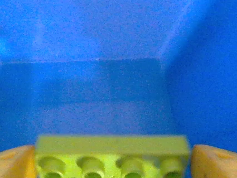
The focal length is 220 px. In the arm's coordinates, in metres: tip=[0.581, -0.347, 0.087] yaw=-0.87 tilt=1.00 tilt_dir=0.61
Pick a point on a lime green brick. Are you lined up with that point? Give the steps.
Lime green brick: pixel (112, 172)
Going straight down, the gripper lands at: (114, 158)
Error right in the image ~ -0.001 m
Error up in the image ~ -0.006 m
Image right, in the arm's axes = (cos(yaw), sin(yaw)) = (cos(-0.87), sin(-0.87)) = (0.645, -0.764)
Image up, in the arm's axes = (-sin(yaw), cos(yaw)) = (0.764, 0.645)
Move = error right * image right + error up * image up = -0.001 * (0.645, -0.764) + (-0.006) * (0.764, 0.645) = (-0.005, -0.003) m
Target = tip + move = (0.581, -0.347) + (-0.005, -0.003) = (0.576, -0.350) m
Length of the move = sqrt((-0.005)**2 + (-0.003)**2) = 0.006 m
Lined up (within 0.02 m)? 0.006 < 0.02, so yes
